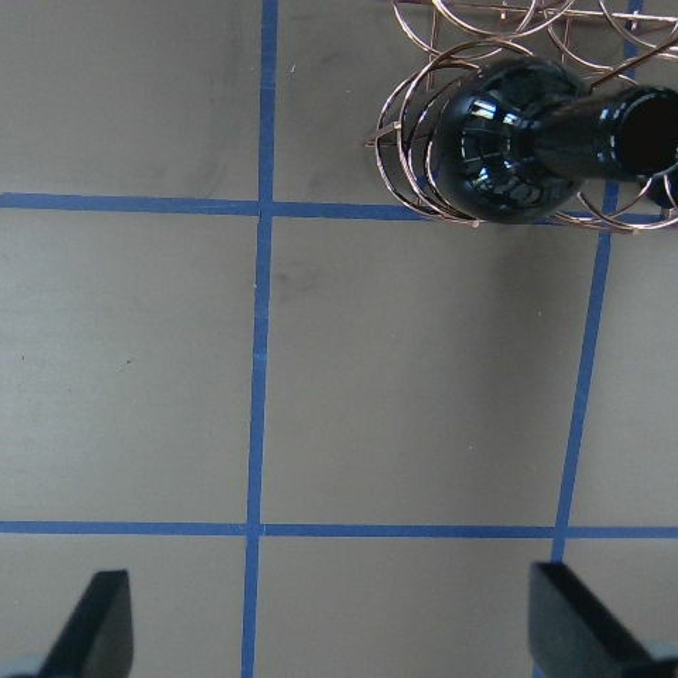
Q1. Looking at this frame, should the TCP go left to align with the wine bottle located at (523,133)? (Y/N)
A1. N

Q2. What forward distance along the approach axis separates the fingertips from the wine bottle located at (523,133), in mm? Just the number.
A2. 109

